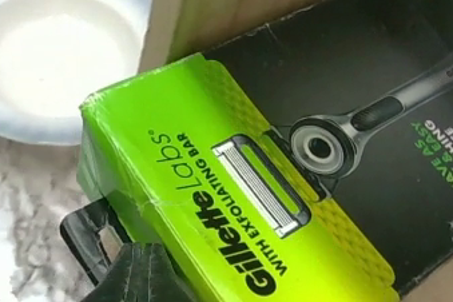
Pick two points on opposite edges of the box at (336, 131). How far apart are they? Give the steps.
True size ≈ 9.9 cm
Edge pixels: (252, 30), (443, 261)
Size in pixels = sqrt((443 - 252)^2 + (261 - 30)^2) = 300 px
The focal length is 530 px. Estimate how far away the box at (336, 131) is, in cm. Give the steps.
Depth = focal length * true size / size in pixels = 530 * 9.9 / 300 = 17.5 cm
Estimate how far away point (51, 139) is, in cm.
40.7
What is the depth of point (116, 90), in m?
0.164
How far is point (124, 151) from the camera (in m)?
0.155
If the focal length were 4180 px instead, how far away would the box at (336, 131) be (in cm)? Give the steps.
Depth = focal length * true size / size in pixels = 4180 * 9.9 / 300 = 137.9 cm
